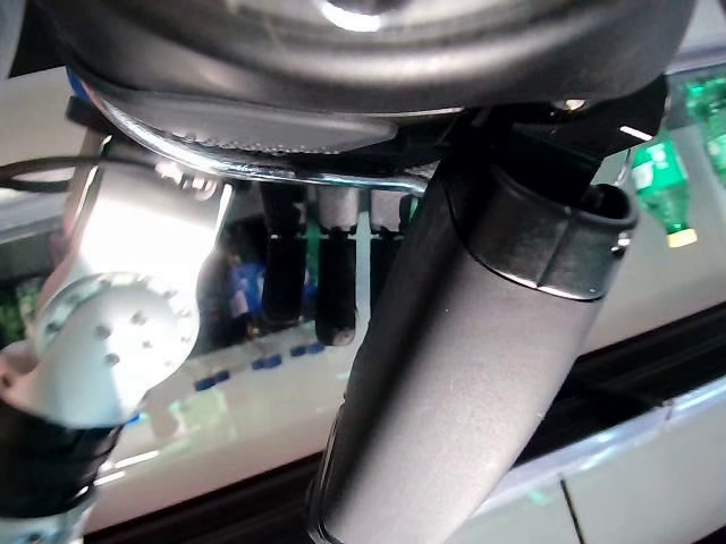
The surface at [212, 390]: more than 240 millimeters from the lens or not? yep
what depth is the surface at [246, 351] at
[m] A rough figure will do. ~0.60 meters
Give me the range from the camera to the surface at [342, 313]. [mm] ~163 millimeters
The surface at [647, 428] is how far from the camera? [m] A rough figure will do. ~0.44 meters
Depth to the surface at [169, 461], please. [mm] ~579 millimeters
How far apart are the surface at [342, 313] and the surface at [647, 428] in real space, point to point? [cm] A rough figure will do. ~46 centimeters
